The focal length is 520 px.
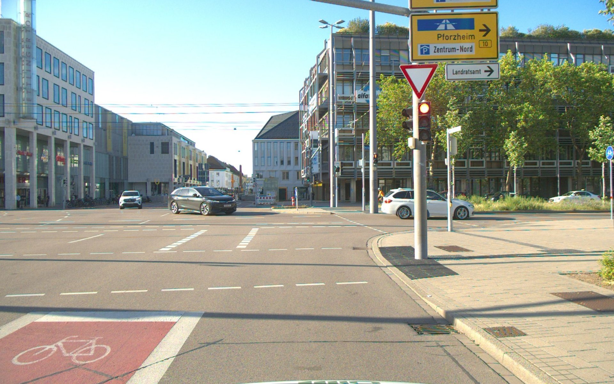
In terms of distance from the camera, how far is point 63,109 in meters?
73.9

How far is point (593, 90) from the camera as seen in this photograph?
5738 cm

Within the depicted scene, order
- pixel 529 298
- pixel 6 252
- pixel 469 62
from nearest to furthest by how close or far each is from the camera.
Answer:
pixel 529 298
pixel 469 62
pixel 6 252

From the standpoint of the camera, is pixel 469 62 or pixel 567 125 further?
pixel 567 125

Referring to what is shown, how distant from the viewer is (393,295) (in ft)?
24.9

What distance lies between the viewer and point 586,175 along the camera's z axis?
71.2 meters

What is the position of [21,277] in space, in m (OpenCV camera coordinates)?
(-5.00, 1.45, 8.88)

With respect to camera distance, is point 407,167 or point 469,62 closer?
point 469,62

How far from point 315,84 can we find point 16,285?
2500 inches

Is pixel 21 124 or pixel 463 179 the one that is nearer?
pixel 21 124

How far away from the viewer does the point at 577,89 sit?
57590 millimetres

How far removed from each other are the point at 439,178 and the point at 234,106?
4436cm

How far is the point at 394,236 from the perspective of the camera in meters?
16.7

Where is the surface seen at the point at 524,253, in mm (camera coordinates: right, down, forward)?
(4741, 1377, 11500)

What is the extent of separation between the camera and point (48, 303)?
6802mm

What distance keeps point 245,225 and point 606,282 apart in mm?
15141

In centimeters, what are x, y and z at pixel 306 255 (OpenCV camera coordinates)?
(-13, 145, 1178)

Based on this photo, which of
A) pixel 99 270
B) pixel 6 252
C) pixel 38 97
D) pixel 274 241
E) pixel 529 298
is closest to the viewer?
pixel 529 298

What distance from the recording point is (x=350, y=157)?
221 feet

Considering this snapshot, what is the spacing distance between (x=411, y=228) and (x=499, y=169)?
5241 cm

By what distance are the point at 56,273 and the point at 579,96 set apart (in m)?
67.5

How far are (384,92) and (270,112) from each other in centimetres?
3191

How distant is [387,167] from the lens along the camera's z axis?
67.5 meters
